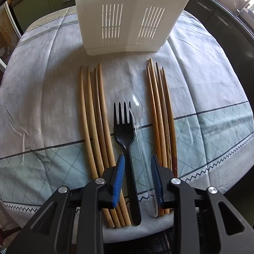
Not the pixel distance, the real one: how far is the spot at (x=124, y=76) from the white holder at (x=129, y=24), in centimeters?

About 8.0 cm apart.

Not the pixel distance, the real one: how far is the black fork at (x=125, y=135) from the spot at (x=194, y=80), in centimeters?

About 15.8 cm apart.

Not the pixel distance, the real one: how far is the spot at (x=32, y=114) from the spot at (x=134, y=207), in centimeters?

About 19.9 cm apart.

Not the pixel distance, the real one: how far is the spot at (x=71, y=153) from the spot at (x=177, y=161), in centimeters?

About 14.3 cm apart.

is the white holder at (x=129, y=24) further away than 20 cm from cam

no

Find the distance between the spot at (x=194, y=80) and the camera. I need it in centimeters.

Approximately 18.6 cm.

